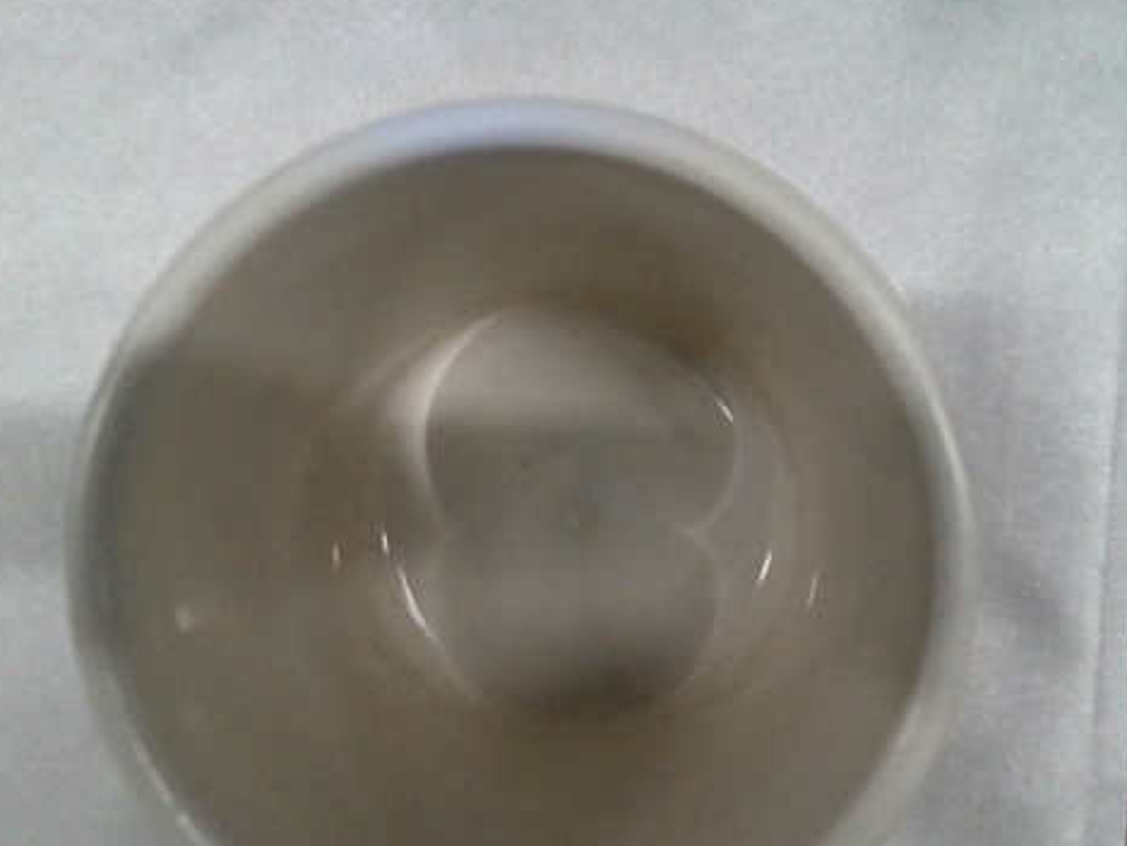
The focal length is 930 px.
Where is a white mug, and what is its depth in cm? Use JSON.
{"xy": [525, 580], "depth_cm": 17.4}
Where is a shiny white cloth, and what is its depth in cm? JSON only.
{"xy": [75, 75], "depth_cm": 18.1}
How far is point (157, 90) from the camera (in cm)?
18.0
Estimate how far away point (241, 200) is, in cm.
9.8
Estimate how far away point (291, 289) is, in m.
0.107
